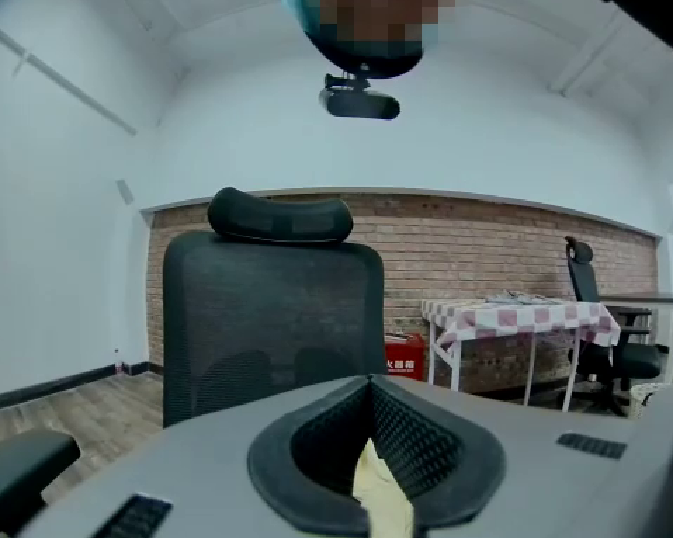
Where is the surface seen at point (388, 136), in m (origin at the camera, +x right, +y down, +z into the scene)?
(0.296, -0.815, 1.164)

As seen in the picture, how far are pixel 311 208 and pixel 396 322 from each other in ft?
2.955

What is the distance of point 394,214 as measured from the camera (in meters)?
1.252

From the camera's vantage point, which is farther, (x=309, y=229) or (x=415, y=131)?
(x=415, y=131)

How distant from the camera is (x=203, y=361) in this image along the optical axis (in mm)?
332

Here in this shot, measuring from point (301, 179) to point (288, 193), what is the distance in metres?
0.119

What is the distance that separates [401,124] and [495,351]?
5.189ft

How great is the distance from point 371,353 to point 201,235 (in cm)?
45.7

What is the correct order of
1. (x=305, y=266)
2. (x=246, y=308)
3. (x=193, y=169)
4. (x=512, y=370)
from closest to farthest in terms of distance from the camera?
1. (x=246, y=308)
2. (x=305, y=266)
3. (x=512, y=370)
4. (x=193, y=169)

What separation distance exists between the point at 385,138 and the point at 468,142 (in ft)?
1.762

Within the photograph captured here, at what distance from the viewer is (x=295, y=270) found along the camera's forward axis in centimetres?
47.3

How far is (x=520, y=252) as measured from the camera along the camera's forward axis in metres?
1.098

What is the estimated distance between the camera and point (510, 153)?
1.037 m

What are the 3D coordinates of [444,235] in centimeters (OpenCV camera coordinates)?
(65.9, -21.6, 119.3)

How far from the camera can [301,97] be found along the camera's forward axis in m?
1.280

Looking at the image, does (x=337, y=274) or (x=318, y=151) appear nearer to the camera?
(x=337, y=274)

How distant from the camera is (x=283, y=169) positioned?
1.251m

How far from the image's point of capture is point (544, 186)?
3.229 ft

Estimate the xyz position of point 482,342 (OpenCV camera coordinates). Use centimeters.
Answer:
(90.4, 45.8, 109.0)

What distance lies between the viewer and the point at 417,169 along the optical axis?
44.26 inches

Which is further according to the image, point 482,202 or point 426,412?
point 482,202

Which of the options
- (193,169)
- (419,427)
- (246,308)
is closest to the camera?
(419,427)

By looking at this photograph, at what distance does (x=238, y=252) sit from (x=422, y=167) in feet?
3.673
